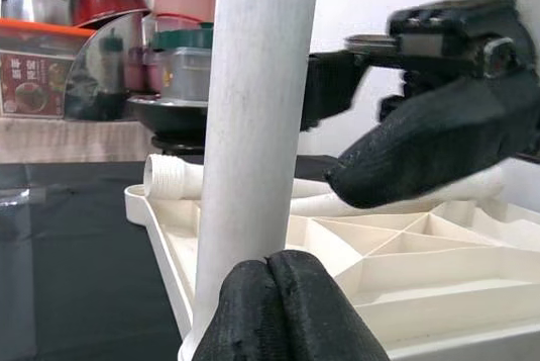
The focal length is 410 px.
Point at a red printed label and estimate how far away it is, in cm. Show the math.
Pixel: (31, 78)
Endpoints: (29, 116), (34, 53)
Size in the image = sqrt((34 - 29)^2 + (116 - 53)^2) = 63 px
True size: about 16.2 cm
Depth = focal length * true size / size in the image = 410 * 16.2 / 63 = 105.4 cm
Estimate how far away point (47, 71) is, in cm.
110.0
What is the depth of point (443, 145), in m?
0.11
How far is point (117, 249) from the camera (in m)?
0.40
